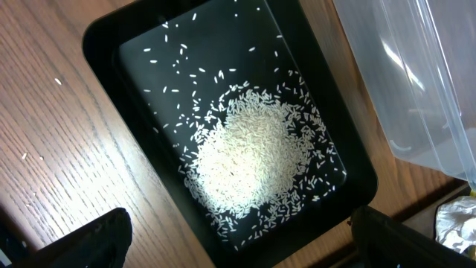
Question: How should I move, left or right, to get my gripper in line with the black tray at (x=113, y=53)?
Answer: left

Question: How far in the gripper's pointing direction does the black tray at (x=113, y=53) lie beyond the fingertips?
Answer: 16 cm

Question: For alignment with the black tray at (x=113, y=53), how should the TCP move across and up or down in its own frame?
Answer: left by 12 cm; up by 4 cm

